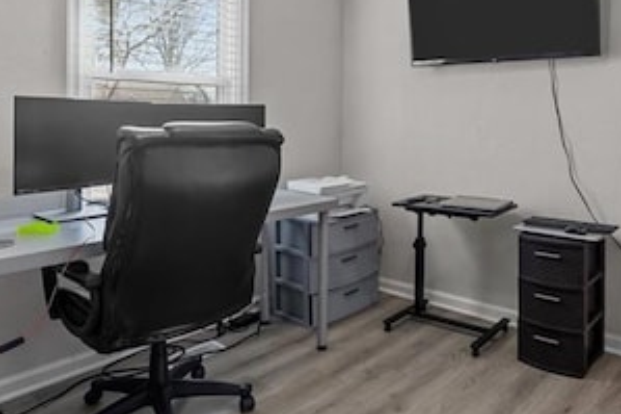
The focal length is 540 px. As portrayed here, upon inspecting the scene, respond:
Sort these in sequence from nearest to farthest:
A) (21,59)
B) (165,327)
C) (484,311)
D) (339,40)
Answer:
(165,327) → (21,59) → (484,311) → (339,40)

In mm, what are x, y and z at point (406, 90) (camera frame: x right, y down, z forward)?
(638, -767, 3453)

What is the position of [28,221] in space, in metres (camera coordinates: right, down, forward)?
(-1.08, 0.03, 2.45)

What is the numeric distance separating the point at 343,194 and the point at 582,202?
4.38 ft

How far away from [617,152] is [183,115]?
215 cm

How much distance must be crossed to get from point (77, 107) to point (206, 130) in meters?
0.86

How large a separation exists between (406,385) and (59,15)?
2.27m

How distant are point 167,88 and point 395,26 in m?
1.48

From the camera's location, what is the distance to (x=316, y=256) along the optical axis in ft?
10.2

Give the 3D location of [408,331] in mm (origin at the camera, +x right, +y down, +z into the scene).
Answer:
(566, 668, 3101)

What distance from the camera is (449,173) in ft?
10.8

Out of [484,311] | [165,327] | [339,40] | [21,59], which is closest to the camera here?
[165,327]

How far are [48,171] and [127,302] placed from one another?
76cm

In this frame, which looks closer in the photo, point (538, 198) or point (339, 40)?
point (538, 198)

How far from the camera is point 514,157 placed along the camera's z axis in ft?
9.65

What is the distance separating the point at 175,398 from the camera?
7.78 feet

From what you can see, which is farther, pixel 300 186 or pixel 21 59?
pixel 300 186

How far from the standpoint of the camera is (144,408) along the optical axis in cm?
250

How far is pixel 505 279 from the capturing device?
308cm

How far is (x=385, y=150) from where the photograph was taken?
3.64m

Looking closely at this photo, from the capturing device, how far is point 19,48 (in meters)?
2.52

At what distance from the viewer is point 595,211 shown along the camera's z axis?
264 cm

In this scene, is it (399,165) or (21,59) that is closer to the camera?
(21,59)
